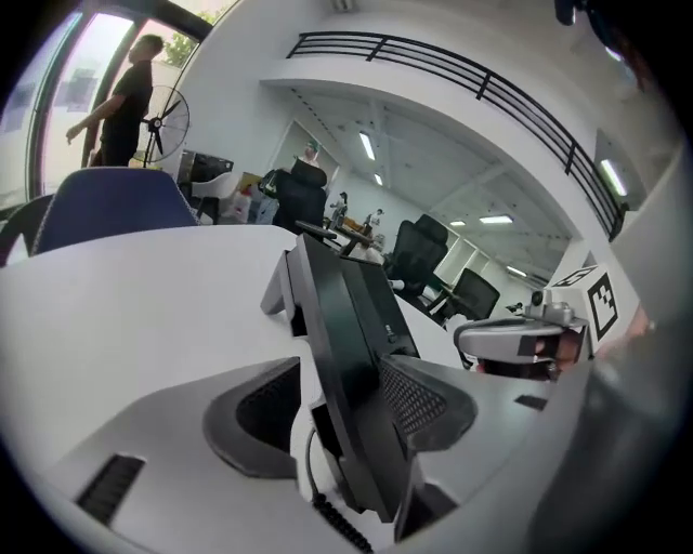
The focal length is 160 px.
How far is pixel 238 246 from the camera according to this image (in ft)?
0.917

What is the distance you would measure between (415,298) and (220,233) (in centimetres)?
148.2

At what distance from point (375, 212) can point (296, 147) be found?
2852mm

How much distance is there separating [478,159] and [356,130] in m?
2.523

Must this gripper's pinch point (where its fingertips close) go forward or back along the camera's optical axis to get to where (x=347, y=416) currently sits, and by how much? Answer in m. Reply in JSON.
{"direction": "back", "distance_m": 0.037}

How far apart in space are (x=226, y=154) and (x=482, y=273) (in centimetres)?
714.7

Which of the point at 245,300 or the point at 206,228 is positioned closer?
the point at 245,300

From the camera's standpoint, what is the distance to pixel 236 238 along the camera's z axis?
30.0cm

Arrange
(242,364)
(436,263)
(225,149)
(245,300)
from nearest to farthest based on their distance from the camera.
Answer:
(242,364)
(245,300)
(436,263)
(225,149)

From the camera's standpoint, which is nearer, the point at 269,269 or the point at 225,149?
the point at 269,269

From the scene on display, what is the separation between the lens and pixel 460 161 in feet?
6.716

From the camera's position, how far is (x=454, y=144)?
176.0 centimetres

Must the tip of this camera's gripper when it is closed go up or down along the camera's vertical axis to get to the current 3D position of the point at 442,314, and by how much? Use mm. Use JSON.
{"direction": "down", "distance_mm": 303}

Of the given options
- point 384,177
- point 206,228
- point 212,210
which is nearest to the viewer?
point 206,228

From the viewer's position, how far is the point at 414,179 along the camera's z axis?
3.771 meters

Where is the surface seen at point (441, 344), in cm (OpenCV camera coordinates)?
(21.1, 14.6, 30.6)

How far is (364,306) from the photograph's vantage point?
0.433 feet

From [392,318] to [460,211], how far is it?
529.1cm

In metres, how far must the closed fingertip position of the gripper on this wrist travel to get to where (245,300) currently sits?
0.151

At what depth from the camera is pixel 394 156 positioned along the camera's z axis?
10.515 ft

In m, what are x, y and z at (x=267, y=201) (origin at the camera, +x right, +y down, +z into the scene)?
(-1.396, -1.408, 2.737)

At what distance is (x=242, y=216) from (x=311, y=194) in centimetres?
200.4

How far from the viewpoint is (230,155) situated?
2096 millimetres

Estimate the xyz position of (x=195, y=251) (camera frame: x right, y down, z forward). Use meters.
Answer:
(-0.233, -0.040, 0.206)

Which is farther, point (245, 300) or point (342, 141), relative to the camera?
point (342, 141)

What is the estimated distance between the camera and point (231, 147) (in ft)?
6.624

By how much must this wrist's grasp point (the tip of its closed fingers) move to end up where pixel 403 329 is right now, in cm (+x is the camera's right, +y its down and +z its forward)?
(5.2, -0.1, 4.2)
